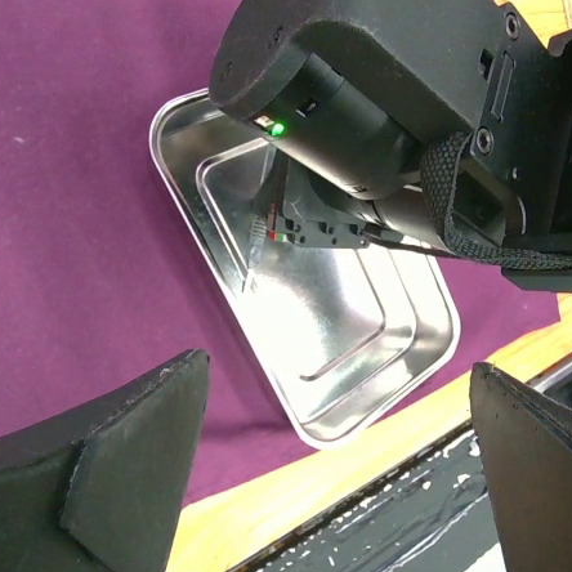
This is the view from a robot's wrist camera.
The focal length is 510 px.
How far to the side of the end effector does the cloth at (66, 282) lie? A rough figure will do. 0.16 m to the left or so.
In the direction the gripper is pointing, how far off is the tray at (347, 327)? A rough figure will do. Roughly 0.15 m.
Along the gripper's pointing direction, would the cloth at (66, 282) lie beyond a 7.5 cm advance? Yep.
